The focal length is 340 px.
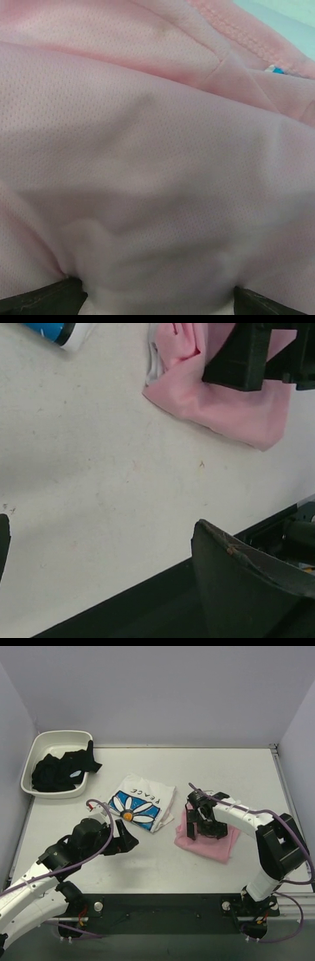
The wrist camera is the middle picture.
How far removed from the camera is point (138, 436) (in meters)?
0.345

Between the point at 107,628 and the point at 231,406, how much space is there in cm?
26.9

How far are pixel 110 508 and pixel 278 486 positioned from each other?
0.309 m

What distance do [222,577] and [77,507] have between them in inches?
8.43

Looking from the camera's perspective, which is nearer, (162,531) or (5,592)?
(5,592)

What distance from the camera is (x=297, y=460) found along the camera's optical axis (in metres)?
0.568

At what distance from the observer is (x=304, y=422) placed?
57.3 cm

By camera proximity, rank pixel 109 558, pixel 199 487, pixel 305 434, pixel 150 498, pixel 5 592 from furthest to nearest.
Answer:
1. pixel 305 434
2. pixel 199 487
3. pixel 150 498
4. pixel 109 558
5. pixel 5 592

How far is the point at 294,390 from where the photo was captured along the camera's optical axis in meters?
0.546

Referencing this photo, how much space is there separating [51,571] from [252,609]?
0.238 m

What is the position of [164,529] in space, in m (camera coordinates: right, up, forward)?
(0.006, -0.054, 0.379)

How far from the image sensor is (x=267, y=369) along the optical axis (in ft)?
1.108

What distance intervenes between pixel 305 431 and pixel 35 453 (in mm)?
460

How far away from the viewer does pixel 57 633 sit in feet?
0.974

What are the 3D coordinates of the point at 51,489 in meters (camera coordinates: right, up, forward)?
(-0.091, -0.008, 0.284)

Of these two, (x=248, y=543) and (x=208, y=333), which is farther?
(x=248, y=543)

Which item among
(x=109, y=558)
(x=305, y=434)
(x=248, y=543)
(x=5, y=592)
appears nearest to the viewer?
(x=5, y=592)

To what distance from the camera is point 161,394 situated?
13.51 inches

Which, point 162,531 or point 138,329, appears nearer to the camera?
point 138,329

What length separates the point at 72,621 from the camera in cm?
30.7

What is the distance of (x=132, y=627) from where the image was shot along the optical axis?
0.359 m

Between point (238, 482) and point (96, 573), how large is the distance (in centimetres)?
23.5

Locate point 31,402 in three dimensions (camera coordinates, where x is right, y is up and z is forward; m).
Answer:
(-0.102, 0.064, 0.266)
